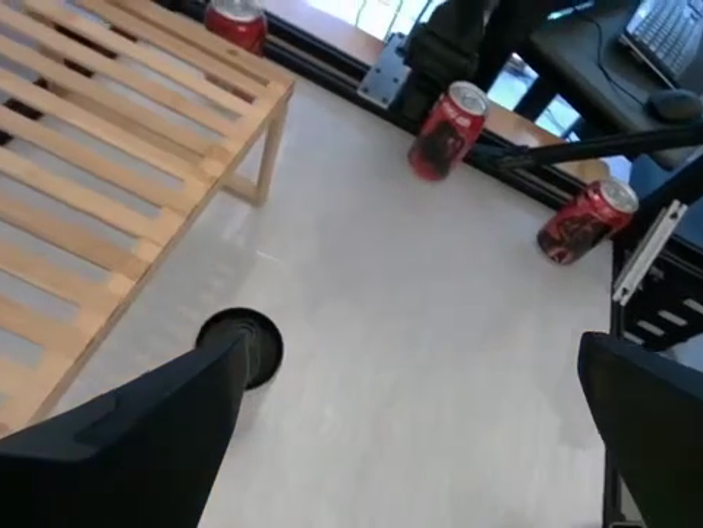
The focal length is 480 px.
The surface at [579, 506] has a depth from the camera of 473 mm.
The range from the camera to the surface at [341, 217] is 566 mm.
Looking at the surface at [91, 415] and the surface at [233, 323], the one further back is the surface at [233, 323].
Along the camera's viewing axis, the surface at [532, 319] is 578 mm out.
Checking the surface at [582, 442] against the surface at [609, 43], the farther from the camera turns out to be the surface at [609, 43].
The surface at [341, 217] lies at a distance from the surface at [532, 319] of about 265 mm.
